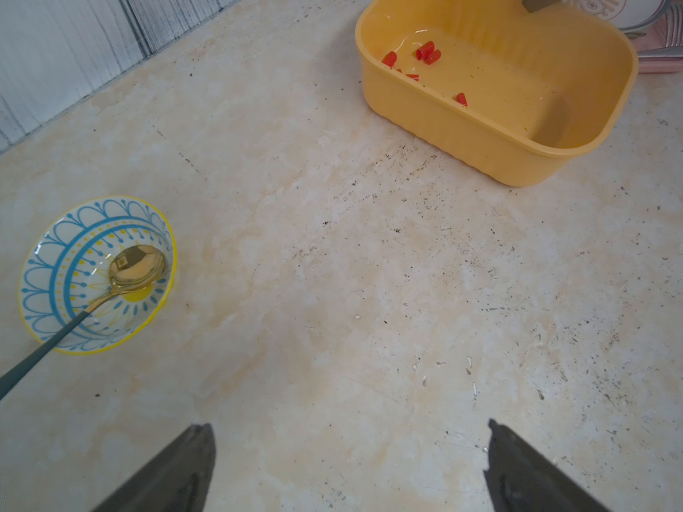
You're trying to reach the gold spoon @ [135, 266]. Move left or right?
left
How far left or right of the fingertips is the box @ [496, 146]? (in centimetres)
14.7 right
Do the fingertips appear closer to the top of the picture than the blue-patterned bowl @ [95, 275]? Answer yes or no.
No
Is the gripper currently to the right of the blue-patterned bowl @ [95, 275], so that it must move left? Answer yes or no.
Yes
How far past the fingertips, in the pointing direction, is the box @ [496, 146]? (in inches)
8.7
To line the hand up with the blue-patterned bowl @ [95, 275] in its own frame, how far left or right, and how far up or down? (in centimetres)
21.9 left and 3.4 down
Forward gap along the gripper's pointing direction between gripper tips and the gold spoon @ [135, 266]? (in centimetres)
16.2
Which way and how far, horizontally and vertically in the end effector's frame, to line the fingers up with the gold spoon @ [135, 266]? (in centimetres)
17.7 left and 2.4 down
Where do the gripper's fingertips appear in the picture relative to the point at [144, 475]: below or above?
Above
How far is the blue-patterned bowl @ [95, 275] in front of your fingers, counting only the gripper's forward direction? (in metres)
0.166
